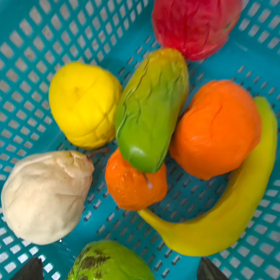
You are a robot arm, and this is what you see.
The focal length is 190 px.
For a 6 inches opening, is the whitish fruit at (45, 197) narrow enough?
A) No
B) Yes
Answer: B
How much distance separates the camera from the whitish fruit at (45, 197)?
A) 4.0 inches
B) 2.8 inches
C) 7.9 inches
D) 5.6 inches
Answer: D
